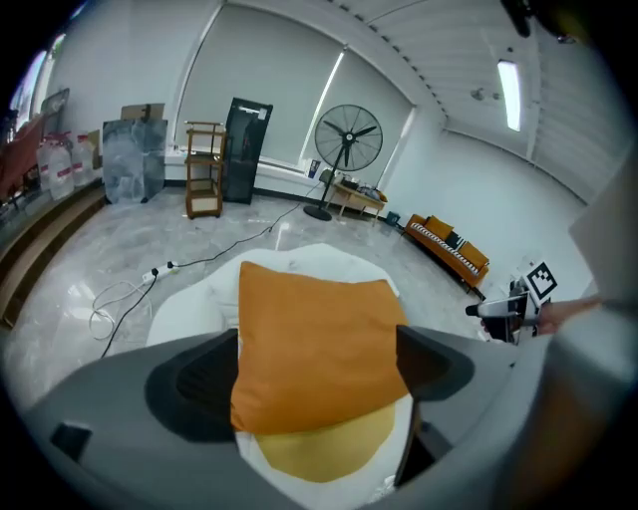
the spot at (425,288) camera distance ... 145.1 cm.
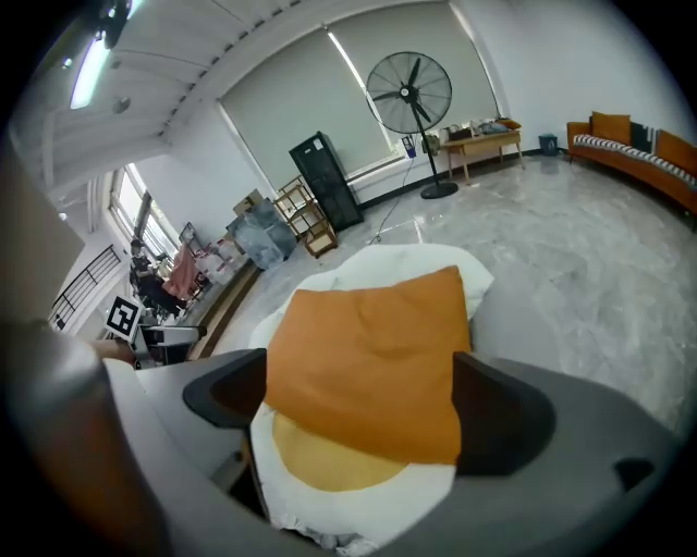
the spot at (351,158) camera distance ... 194.3 cm.
